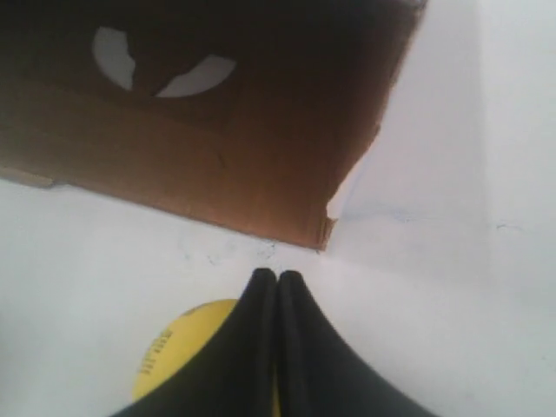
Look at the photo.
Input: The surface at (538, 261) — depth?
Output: 8.1 inches
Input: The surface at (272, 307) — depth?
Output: 3.7 inches
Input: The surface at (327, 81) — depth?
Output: 9.7 inches
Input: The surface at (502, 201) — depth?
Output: 8.8 inches
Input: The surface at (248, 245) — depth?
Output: 7.6 inches
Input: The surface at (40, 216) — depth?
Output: 7.4 inches
